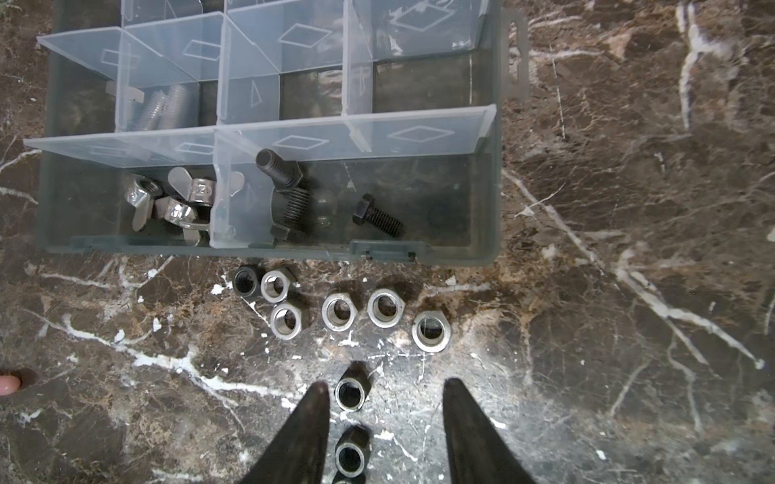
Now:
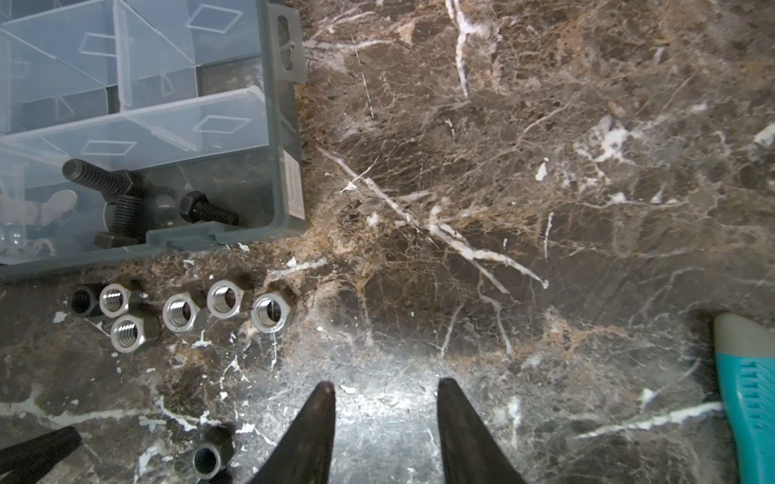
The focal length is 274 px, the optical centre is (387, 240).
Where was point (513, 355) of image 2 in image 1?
[702, 434]
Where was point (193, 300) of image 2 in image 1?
[352, 303]
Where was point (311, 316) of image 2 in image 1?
[465, 340]
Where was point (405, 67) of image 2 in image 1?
[611, 85]
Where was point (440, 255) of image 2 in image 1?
[626, 305]
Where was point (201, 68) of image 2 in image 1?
[377, 63]
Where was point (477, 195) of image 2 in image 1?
[683, 245]
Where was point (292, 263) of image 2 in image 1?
[451, 281]
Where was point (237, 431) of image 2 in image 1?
[376, 435]
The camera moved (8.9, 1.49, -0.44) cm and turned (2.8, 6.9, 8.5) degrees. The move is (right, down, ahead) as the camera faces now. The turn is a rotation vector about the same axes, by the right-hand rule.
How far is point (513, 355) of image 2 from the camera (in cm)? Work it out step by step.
In image 1: (702, 434)
Lens distortion: small, but non-square pixels can throw off triangulation
Depth ≈ 17.0 cm
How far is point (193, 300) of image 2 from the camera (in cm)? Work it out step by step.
In image 1: (352, 303)
Lens distortion: small
With the camera's turn undone = (352, 303) rotated by (-2.8, -6.9, -8.5) degrees = (328, 326)
Shift in x = 328 - 193 = 135 px
Pixels from centre = 328 - 387 = -59 px
Depth = (focal length · move right - pixels from centre · move ahead) / shift = (274 · 8.9 - (-59) · (-0.44)) / 135 = (2438.6 - 25.96) / 135 = 2412.64 / 135 = 17.9 cm
